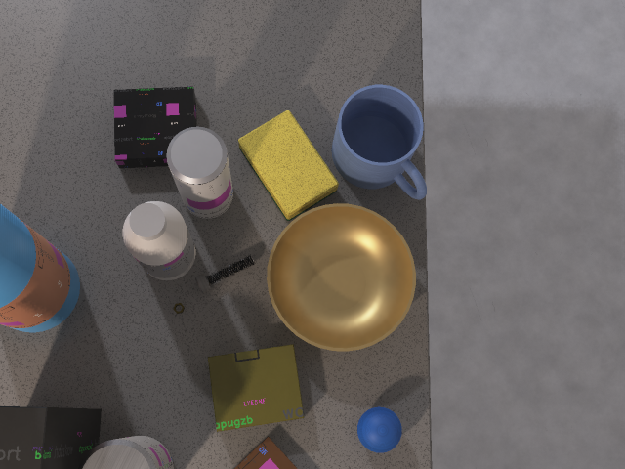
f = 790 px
| the bolt located at 223,274 distance to camera | 0.795 m |
| the mug located at 379,138 camera distance | 0.846 m |
| camera depth of the sponge located at 288,165 | 0.811 m |
| the spot at 268,460 depth | 0.758 m |
| the box located at 255,387 camera distance | 0.759 m |
